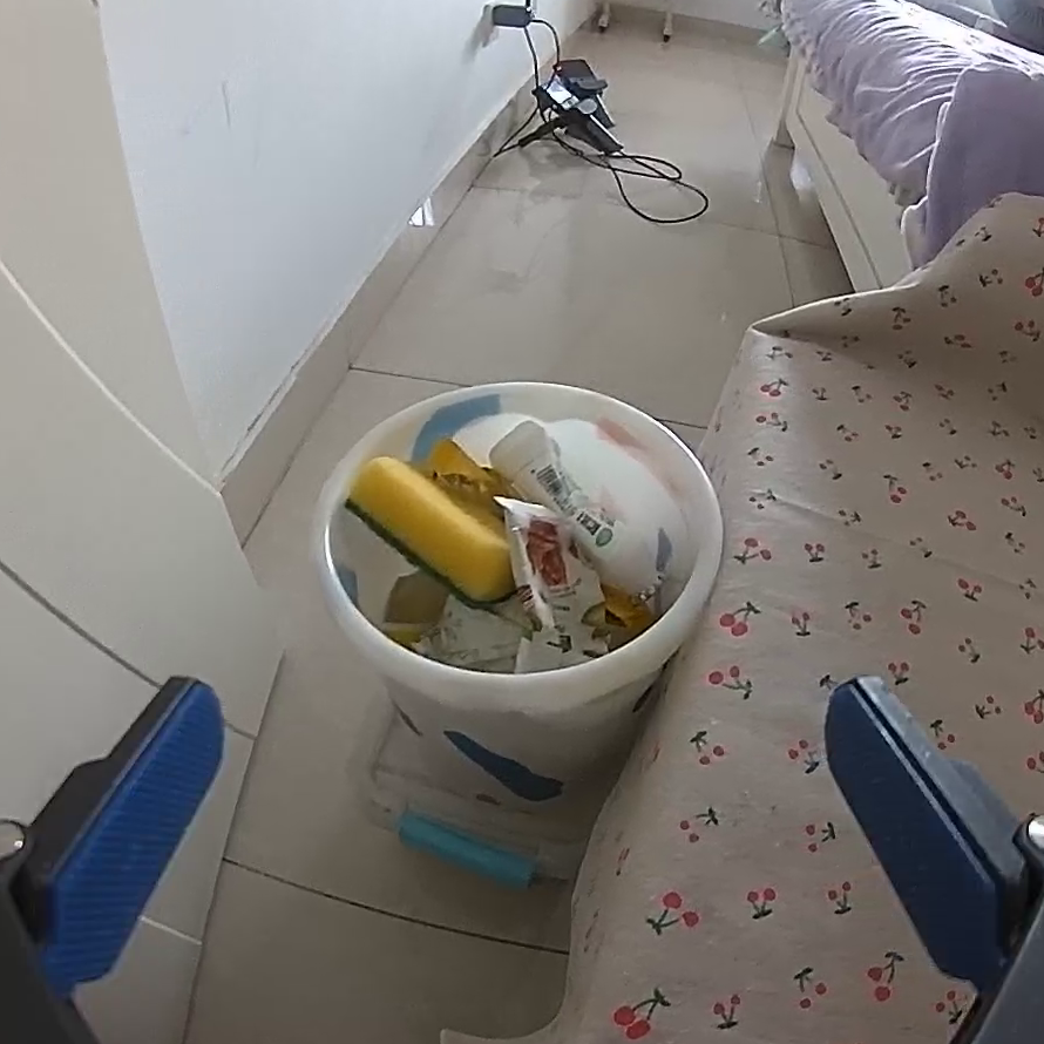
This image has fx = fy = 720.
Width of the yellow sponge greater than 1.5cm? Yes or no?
Yes.
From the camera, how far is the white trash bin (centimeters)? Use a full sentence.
The picture puts the white trash bin at a depth of 32.2cm.
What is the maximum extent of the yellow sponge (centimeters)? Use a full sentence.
The physical length of the yellow sponge comes to roughly 9.3cm.
